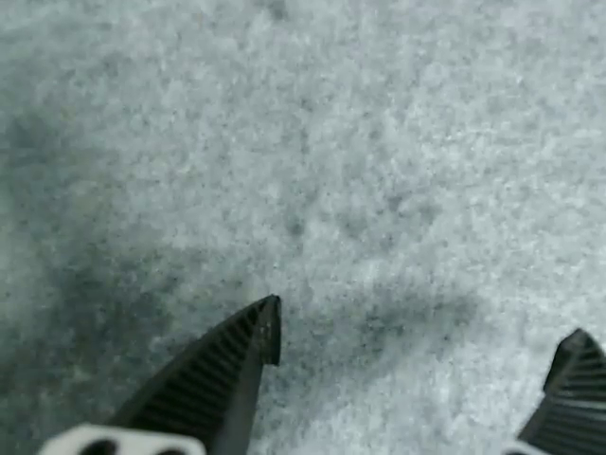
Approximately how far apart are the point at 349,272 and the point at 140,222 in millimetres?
69

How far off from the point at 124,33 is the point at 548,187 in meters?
0.15

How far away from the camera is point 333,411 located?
129 mm

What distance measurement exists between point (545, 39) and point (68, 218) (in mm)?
171

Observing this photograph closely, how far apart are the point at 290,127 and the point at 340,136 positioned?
17 millimetres

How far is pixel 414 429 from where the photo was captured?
12.9 cm

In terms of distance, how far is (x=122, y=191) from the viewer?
138 mm

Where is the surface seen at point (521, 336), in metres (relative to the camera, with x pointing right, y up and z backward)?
(0.064, -0.034, -0.133)

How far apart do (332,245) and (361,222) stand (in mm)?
12

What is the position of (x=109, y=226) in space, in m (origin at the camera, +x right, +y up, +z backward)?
(-0.065, 0.001, -0.136)

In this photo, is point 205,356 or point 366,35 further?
point 366,35

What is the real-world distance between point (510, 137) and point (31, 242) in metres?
0.16

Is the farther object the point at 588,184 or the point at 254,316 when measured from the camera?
the point at 588,184

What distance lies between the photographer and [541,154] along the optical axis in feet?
0.47

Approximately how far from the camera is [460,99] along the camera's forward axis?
0.474 ft

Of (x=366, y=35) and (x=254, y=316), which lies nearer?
(x=254, y=316)

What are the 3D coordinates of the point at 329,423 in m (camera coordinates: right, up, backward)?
(0.005, -0.059, -0.129)

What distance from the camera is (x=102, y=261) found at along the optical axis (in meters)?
0.14

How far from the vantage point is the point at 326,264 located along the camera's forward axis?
0.14m

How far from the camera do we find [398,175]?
0.460 ft

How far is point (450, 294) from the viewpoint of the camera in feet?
0.44
